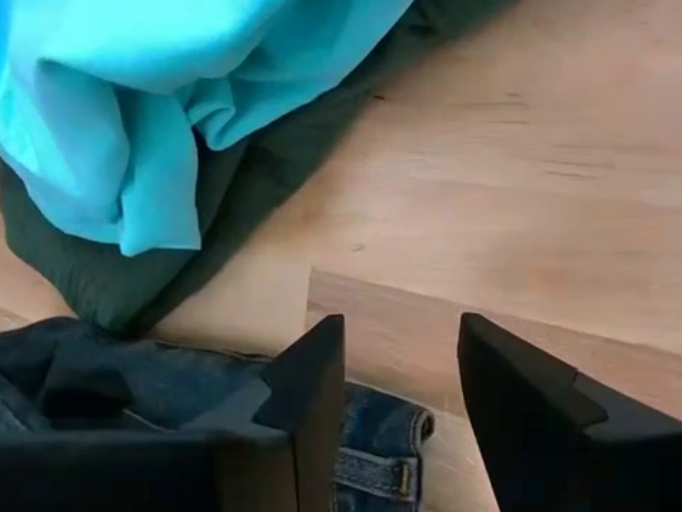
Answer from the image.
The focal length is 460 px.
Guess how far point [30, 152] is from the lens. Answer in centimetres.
18.1 centimetres
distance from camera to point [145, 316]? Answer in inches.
10.3 inches
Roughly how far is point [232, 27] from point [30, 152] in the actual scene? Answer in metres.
0.115 metres
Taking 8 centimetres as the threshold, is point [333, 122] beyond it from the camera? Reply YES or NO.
YES
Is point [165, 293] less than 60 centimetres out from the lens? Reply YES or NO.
YES
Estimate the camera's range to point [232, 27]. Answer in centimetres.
11.4 centimetres
